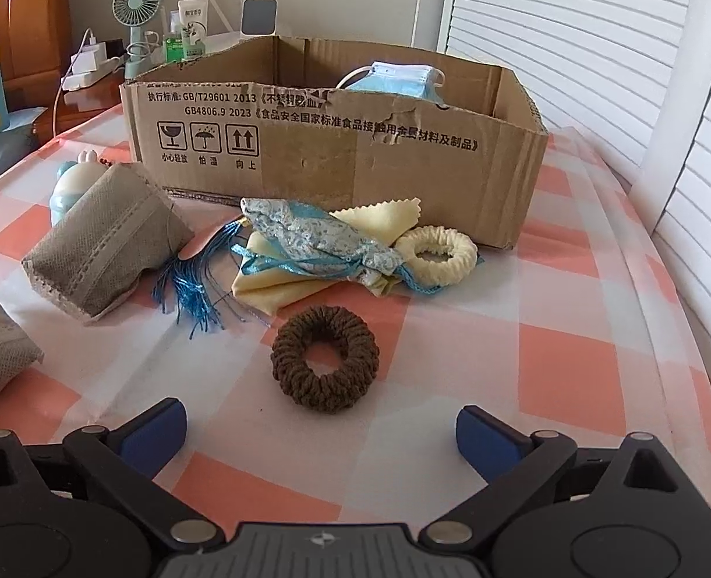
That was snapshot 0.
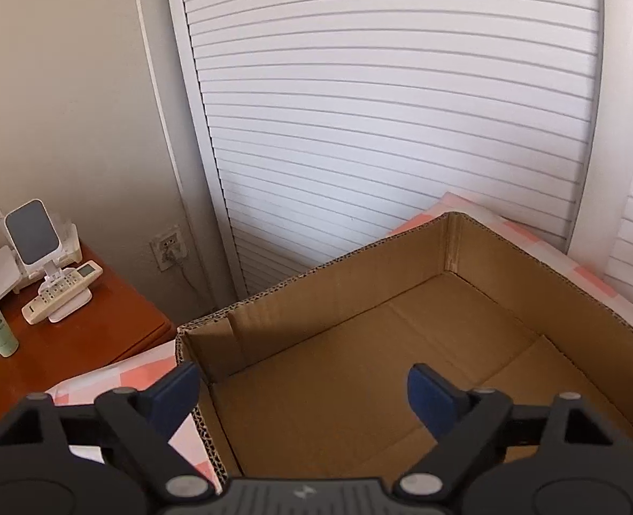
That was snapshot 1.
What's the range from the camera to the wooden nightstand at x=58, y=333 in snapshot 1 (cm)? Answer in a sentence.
I'd estimate 44.0 centimeters.

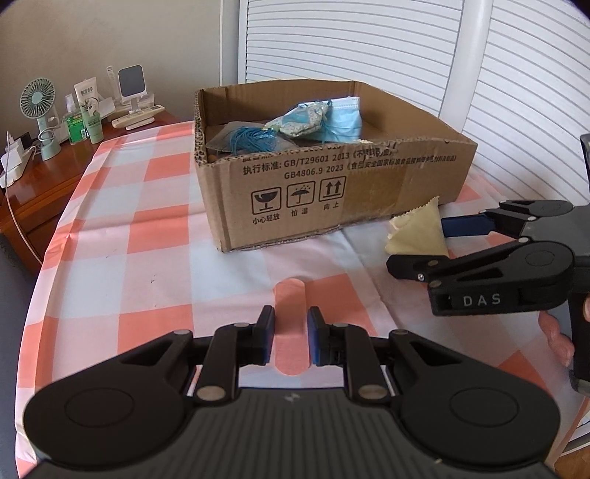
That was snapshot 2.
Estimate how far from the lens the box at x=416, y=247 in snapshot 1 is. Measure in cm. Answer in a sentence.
I'd say 32.4 centimeters.

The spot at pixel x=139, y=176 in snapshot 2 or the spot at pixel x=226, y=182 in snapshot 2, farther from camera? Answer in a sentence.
It's the spot at pixel x=139, y=176 in snapshot 2.

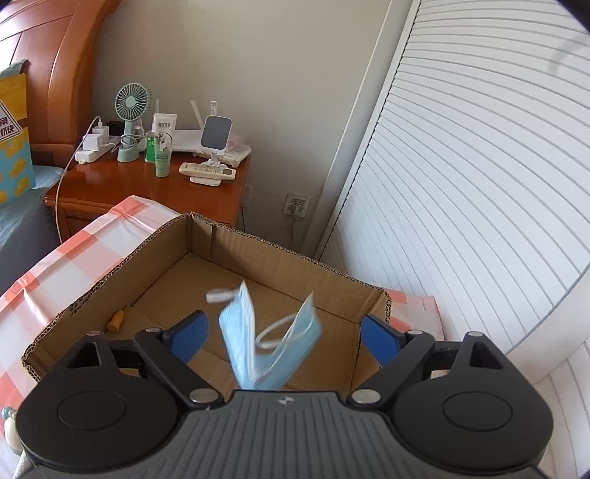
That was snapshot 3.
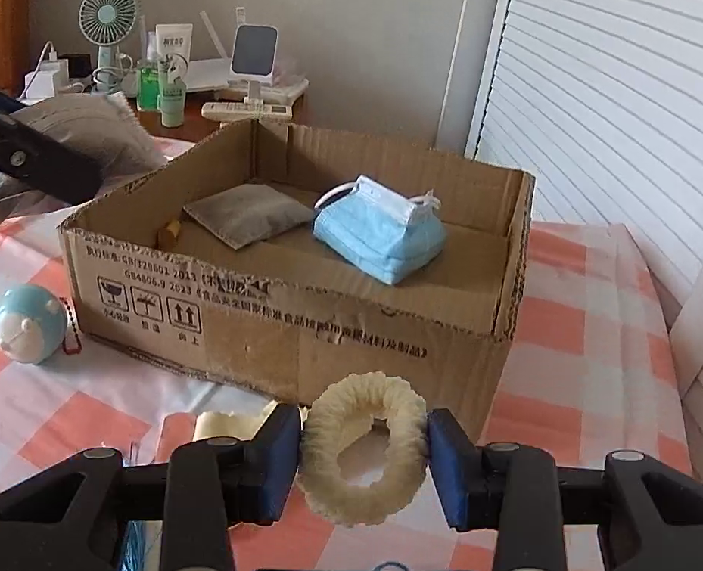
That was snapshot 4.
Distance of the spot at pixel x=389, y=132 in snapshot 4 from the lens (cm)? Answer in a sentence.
It's roughly 112.4 centimeters from the lens.

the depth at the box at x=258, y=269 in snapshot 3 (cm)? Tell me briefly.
Approximately 32.0 centimeters.

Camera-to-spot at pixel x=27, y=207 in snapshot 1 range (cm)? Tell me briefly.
Roughly 43.7 centimeters.

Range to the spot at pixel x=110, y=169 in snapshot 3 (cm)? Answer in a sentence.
That's 57.1 centimeters.

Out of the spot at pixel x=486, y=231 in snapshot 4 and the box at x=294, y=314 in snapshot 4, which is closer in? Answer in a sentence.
It looks like the box at x=294, y=314 in snapshot 4 is nearer.

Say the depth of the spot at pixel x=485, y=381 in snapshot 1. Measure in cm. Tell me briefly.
Maybe 25.4 centimeters.

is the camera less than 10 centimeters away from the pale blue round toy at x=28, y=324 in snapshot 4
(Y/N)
N

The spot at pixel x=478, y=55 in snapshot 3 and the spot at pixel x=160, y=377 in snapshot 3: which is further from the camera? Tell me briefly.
Probably the spot at pixel x=478, y=55 in snapshot 3.

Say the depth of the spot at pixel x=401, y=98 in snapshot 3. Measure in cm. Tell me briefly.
59.1 centimeters.

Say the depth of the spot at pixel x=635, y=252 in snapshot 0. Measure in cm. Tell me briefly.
Maybe 27.2 centimeters.

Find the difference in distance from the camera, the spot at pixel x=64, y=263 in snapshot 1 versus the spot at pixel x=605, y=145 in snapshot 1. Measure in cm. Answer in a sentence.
The spot at pixel x=64, y=263 in snapshot 1 is farther by 24.2 centimeters.

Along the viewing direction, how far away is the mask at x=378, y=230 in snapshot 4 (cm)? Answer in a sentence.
Its depth is about 38.1 centimeters.

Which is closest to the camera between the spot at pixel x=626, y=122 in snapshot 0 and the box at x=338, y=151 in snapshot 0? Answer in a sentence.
The box at x=338, y=151 in snapshot 0 is in front.

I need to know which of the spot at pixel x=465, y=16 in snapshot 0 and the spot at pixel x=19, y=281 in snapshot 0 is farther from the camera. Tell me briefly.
The spot at pixel x=465, y=16 in snapshot 0, by depth.

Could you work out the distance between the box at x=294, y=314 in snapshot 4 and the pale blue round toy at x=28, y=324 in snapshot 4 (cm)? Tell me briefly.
Around 15.7 centimeters, point to point.

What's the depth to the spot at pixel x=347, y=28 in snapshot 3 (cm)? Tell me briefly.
Somewhere near 58.9 centimeters.

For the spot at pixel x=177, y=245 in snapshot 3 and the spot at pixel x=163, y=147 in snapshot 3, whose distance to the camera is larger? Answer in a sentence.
The spot at pixel x=163, y=147 in snapshot 3, it's more distant.

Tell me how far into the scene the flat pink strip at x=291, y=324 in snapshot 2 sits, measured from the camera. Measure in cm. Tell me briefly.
15.6 centimeters, roughly.

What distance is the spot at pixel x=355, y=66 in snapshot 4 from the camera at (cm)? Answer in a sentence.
The spot at pixel x=355, y=66 in snapshot 4 sits about 103.4 centimeters away.

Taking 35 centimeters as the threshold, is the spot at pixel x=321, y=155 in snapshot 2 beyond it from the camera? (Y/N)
N

